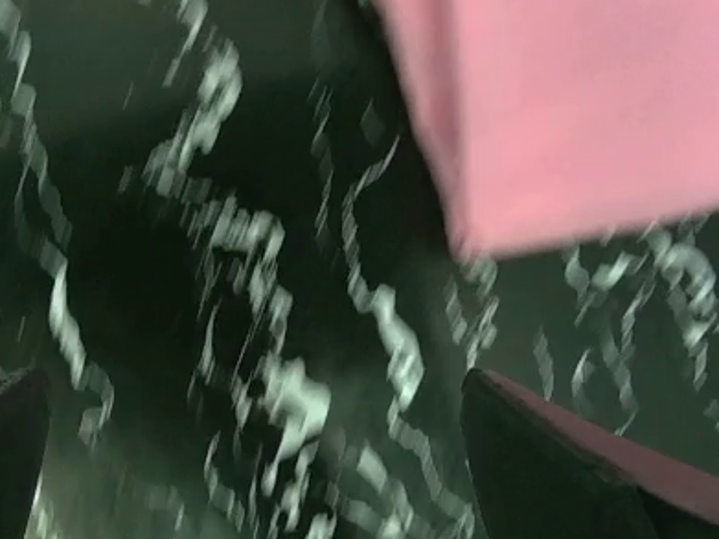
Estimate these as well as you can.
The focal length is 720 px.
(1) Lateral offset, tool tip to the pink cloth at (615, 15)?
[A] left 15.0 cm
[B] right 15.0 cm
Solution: B
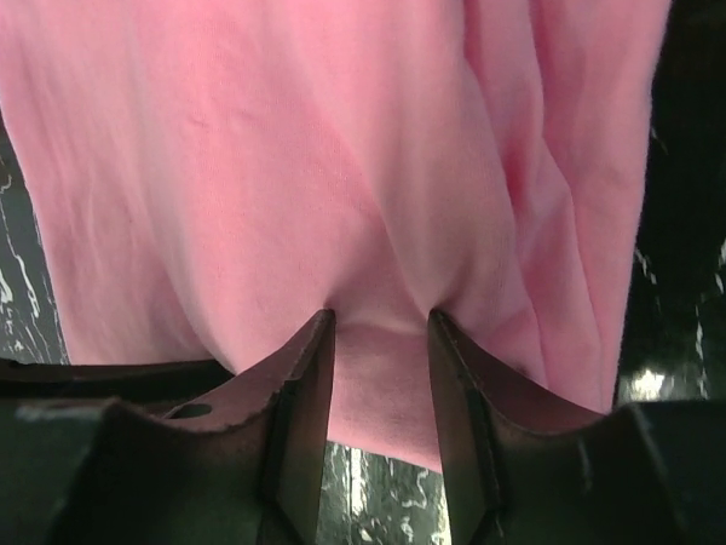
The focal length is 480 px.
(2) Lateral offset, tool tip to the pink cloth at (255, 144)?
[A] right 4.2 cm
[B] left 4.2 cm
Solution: B
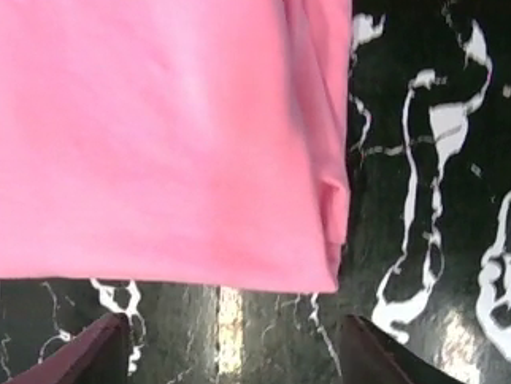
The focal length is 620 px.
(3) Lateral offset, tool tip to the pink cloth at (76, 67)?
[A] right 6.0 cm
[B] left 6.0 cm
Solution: B
